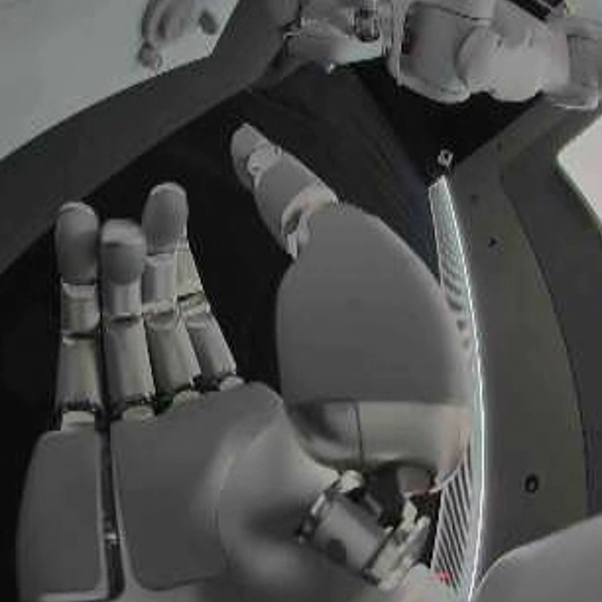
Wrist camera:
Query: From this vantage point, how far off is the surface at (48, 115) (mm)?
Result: 115
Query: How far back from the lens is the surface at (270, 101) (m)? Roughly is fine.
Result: 1.14
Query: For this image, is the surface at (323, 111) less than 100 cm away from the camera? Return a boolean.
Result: False
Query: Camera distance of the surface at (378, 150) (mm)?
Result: 1829
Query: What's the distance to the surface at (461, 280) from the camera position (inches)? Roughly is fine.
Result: 65
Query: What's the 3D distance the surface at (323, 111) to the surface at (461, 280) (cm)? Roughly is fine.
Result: 127
